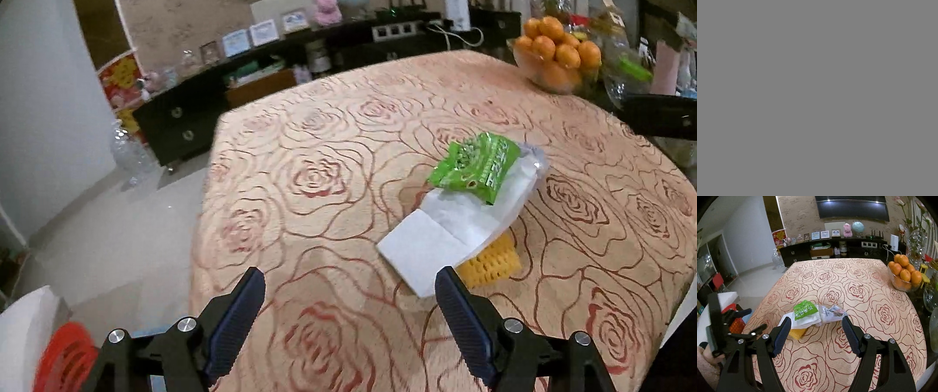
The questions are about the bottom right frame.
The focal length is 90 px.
gripper aperture needed for the green snack wrapper near (805, 310)?
Answer:
5.5 cm.
Please estimate how far the dark sideboard near (852, 243) lies from the table near (847, 280).
Answer:
106.9 cm.
